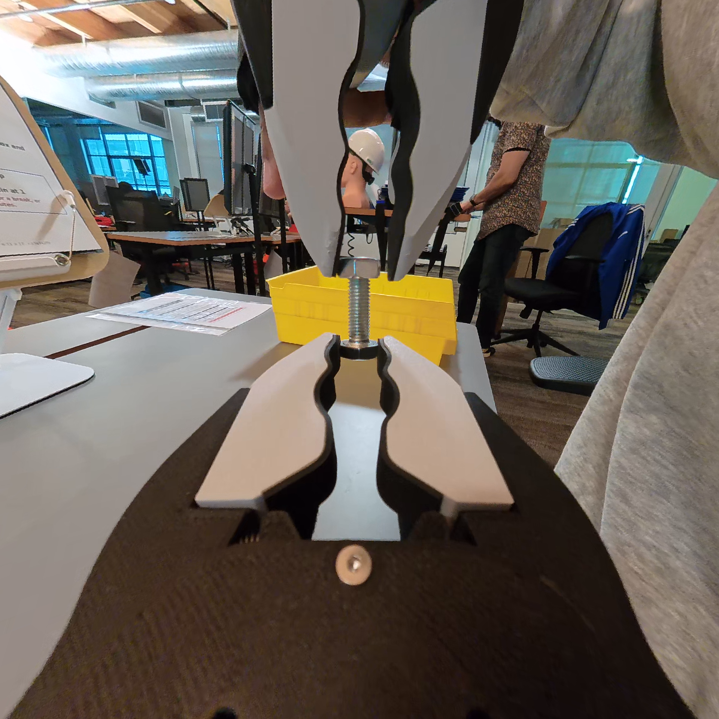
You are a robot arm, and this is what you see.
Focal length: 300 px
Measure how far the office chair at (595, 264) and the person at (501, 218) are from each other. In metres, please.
It comes to 0.802 metres.

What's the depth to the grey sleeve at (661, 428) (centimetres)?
I'd estimate 14.6 centimetres.

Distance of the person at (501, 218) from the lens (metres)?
The depth is 1.668 metres.

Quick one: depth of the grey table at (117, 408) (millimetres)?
I'd say 319 millimetres.

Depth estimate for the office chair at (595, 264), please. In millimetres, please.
That's 1943 millimetres.

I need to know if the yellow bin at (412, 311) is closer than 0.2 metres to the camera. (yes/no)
no

